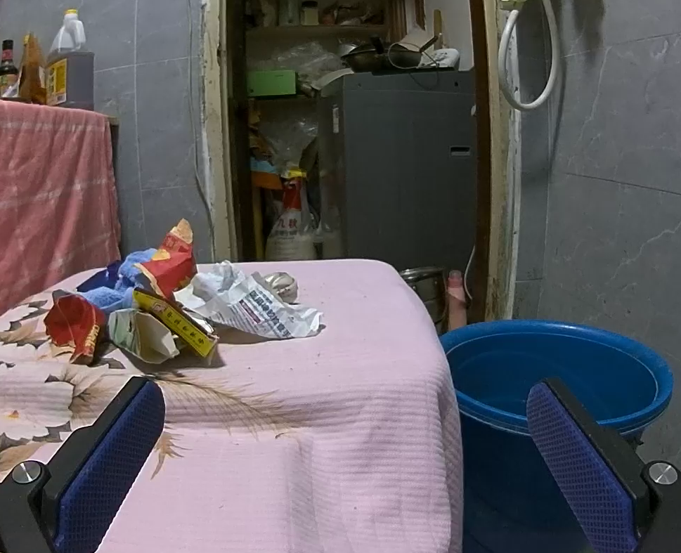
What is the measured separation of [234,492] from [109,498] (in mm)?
134

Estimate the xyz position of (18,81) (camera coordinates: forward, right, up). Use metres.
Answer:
(0.696, -0.727, 0.425)

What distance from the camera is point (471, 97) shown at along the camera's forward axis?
4.385 ft

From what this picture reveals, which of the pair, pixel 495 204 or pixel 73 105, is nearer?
pixel 73 105

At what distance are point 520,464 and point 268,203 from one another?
5.684ft

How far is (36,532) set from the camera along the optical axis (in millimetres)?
47

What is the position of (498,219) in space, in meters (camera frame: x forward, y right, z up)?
(1.078, 0.416, 0.147)

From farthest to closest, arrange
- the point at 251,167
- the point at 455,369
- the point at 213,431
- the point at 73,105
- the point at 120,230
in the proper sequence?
1. the point at 251,167
2. the point at 120,230
3. the point at 73,105
4. the point at 455,369
5. the point at 213,431

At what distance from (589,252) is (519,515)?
0.738 m

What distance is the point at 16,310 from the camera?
0.385 meters

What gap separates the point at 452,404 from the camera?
28.4cm

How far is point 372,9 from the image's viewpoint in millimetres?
2004

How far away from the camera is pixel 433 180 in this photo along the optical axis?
1.387 m

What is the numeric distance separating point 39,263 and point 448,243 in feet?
4.066

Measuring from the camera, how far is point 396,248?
1.425 metres

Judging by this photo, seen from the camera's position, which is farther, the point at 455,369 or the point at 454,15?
the point at 454,15

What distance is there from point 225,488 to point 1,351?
263 millimetres

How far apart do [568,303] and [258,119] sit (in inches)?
64.35

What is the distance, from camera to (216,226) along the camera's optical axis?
0.965 m

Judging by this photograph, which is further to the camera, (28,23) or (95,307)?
(28,23)

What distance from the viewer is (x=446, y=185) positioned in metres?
1.399

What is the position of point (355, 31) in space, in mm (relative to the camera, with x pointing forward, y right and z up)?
(2014, 78, 1285)

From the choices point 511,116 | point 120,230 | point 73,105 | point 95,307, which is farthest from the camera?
point 511,116
